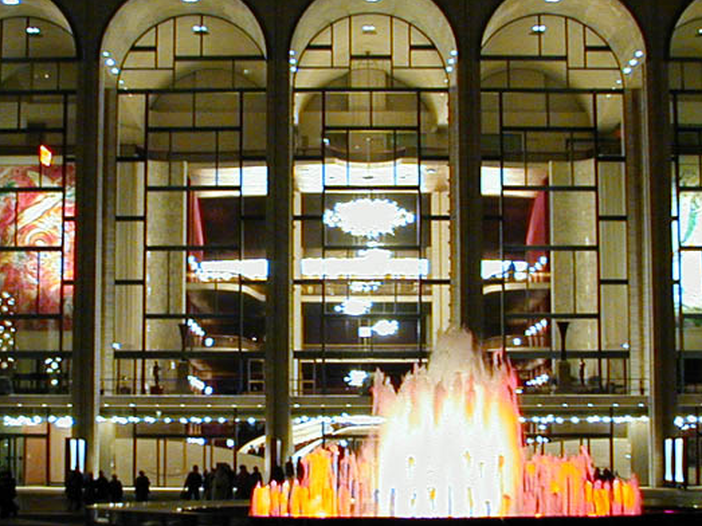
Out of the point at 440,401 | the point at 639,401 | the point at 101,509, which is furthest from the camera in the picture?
the point at 639,401

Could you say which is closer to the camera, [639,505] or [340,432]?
[639,505]

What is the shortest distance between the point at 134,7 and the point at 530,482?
28477 mm

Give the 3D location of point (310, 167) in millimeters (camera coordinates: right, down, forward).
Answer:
(-1456, -3474, 49659)

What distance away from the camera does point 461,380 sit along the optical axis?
26.0m

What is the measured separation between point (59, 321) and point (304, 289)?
338 inches

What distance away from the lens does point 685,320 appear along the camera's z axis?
157ft

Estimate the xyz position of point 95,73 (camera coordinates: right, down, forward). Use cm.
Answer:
(-868, -647, 4691)

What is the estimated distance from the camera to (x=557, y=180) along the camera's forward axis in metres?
49.1

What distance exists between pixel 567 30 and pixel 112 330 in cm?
1955

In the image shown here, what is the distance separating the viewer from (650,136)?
46246 millimetres

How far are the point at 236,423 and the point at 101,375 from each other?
495 centimetres

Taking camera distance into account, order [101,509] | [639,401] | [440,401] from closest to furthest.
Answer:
1. [101,509]
2. [440,401]
3. [639,401]

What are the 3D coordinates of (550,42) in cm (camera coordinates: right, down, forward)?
(729, -805, 4970)

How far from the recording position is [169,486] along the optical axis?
47.2m

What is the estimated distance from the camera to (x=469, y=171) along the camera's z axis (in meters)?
46.4

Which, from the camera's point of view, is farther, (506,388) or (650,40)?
(650,40)

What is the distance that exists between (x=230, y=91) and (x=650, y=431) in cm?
1890

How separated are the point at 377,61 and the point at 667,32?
1064 cm

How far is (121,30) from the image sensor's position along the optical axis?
158 ft

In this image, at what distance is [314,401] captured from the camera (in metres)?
46.1

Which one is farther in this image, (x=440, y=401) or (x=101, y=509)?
(x=440, y=401)

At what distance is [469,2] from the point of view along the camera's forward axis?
154 ft
